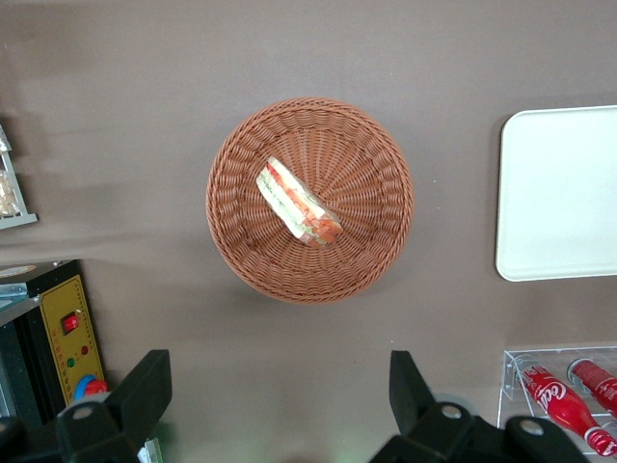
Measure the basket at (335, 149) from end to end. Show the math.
Physical span ≈ 29.1 cm
Opposite edges: (206, 201), (413, 201)
Span in the image = 413 - 206 = 207 px
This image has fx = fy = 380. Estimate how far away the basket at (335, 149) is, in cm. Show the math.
Depth = focal length · physical span / span in the image = 380 · 29.1 / 207 = 53.4 cm
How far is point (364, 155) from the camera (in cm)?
55.5
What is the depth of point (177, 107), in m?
0.551
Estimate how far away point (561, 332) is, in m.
0.633
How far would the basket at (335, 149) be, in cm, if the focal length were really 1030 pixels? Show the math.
Depth = focal length · physical span / span in the image = 1030 · 29.1 / 207 = 144.8 cm
